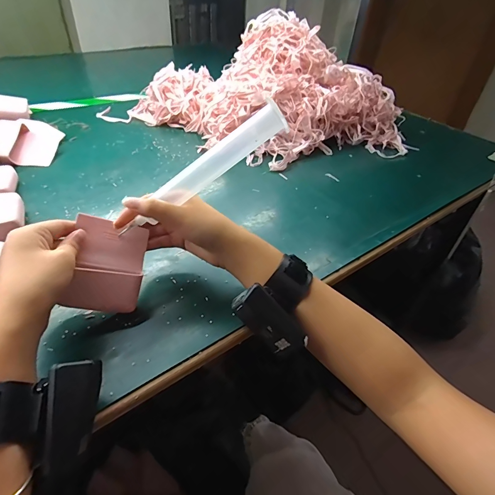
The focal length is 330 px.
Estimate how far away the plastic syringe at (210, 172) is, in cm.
32.6
